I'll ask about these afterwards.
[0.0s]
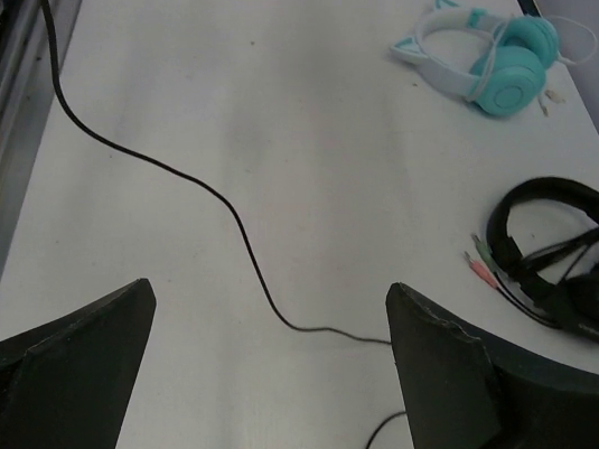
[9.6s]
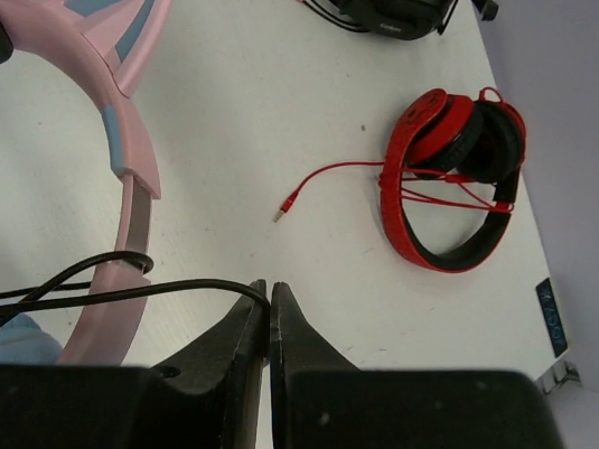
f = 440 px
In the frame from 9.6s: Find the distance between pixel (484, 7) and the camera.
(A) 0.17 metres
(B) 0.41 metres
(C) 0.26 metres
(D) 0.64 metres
B
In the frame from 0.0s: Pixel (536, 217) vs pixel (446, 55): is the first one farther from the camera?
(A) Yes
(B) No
B
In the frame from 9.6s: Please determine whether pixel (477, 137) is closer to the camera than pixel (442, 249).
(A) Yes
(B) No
A
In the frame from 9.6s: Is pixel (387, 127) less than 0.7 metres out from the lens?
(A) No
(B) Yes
B
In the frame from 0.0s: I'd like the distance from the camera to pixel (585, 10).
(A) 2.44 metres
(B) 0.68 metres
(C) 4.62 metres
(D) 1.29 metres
B
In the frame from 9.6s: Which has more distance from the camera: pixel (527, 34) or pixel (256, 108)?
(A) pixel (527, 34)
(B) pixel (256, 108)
A
